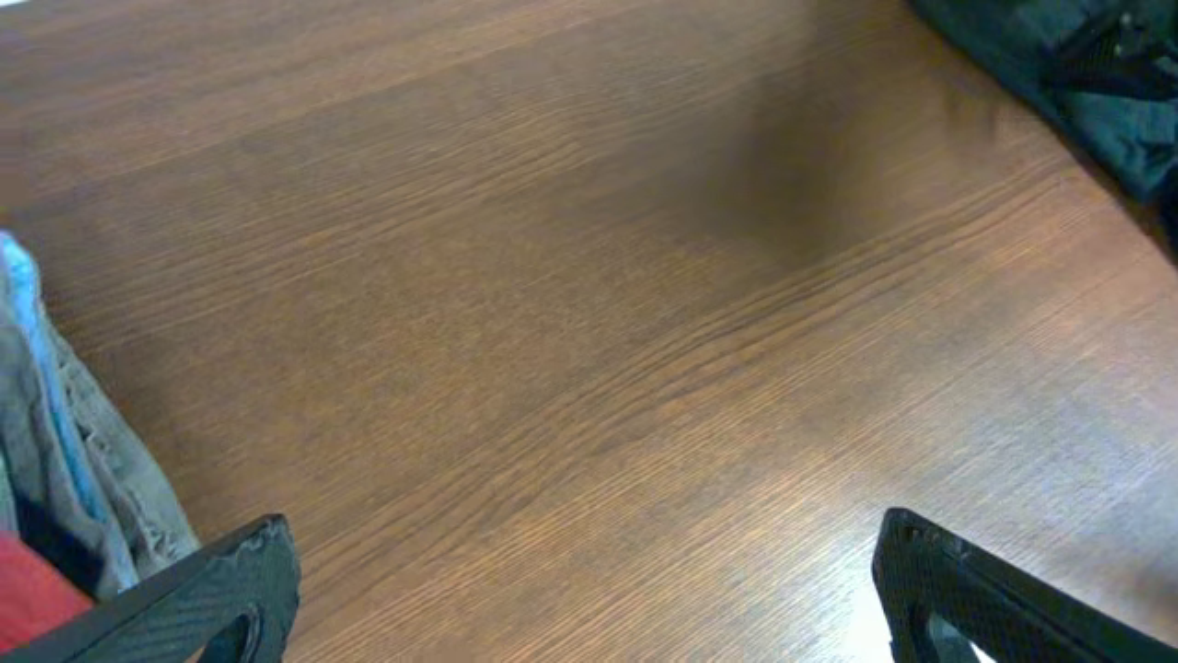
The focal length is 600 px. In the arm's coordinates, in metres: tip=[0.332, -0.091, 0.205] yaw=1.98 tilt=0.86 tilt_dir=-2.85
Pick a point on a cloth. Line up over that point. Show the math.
Cloth: at (43, 601)
Where the gripper would land: (531, 570)
Offset right in the picture: about -0.177 m
Offset up in the picture: about -0.013 m
Picture right, in the arm's axes = (cos(yaw), sin(yaw)) = (cos(1.98), sin(1.98)) = (-0.398, 0.917)
Picture up, in the arm's axes = (-sin(yaw), cos(yaw)) = (-0.917, -0.398)
Move = offset right * picture right + offset up * picture up = -0.177 * (-0.398, 0.917) + (-0.013) * (-0.917, -0.398) = (0.082, -0.157) m
Target = tip + move = (0.332, -0.091) + (0.082, -0.157) = (0.414, -0.248) m
Distance to move = sqrt(0.082^2 + (-0.157)^2) = 0.177 m
Lined up already (within 0.02 m)? 0.177 >= 0.02, so no
